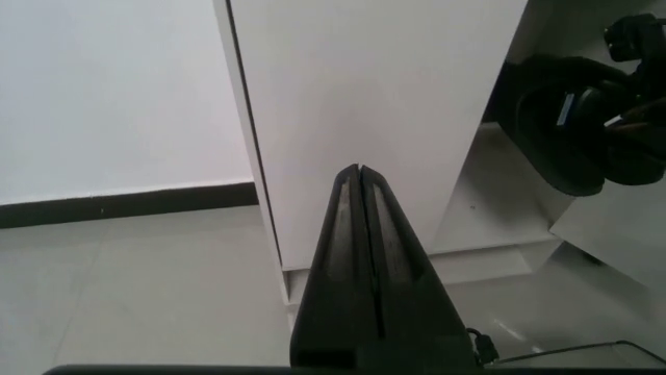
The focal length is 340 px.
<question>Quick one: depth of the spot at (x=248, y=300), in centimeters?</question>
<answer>54.0</answer>
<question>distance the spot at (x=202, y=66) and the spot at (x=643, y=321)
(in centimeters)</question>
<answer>77.1</answer>
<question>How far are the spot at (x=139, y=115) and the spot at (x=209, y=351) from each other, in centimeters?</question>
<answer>36.3</answer>
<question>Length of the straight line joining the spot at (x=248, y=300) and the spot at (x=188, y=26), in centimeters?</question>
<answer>40.1</answer>
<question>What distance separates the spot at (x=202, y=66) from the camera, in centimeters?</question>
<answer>46.1</answer>
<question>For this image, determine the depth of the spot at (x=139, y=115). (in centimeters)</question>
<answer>50.0</answer>
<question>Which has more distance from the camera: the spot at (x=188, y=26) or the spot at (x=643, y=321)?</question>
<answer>spot at (x=643, y=321)</answer>
